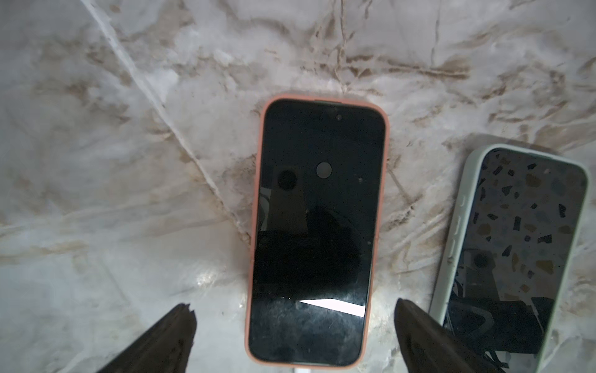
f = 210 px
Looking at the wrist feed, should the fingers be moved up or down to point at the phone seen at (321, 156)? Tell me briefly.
Go up.
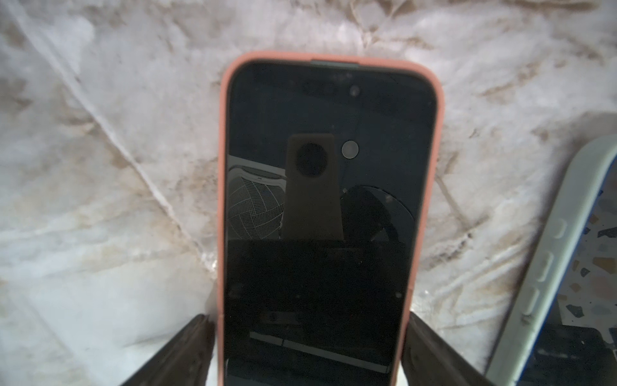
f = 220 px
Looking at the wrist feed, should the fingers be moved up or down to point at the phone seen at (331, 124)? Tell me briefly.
Go up.
